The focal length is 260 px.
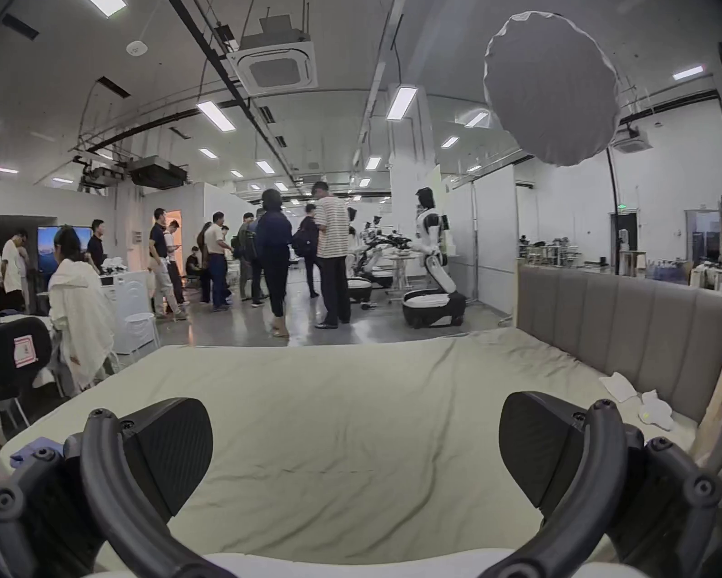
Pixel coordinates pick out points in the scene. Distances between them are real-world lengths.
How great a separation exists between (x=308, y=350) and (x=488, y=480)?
95.4cm

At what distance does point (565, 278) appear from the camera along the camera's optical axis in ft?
2.89

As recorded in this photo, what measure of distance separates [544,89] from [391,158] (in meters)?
5.80

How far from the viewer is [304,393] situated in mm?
814

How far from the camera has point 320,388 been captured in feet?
2.78

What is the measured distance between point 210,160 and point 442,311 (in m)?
8.74

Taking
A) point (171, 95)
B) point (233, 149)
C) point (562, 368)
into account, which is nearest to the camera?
point (562, 368)

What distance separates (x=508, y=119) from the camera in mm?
1134

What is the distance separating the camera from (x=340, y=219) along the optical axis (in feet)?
10.45

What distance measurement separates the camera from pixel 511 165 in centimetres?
236.1

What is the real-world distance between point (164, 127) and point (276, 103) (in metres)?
3.74

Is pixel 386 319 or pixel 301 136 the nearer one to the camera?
pixel 386 319

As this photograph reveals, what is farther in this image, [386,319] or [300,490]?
[386,319]

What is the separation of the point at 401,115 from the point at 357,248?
2846 millimetres

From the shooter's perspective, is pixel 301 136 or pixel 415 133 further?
pixel 301 136

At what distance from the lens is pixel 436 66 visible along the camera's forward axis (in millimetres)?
4384

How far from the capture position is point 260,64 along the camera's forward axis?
220.4 centimetres

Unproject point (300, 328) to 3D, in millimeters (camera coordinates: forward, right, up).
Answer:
(3040, -718, -483)

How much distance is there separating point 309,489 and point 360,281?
3.99m

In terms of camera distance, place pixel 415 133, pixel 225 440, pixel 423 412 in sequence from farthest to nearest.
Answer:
pixel 415 133
pixel 423 412
pixel 225 440

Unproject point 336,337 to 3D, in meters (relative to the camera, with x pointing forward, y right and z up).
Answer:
(2.697, -0.257, -0.512)

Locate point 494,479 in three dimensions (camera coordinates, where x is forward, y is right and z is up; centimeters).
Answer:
(40.0, 28.0, -40.0)

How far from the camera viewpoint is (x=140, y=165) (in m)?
4.42
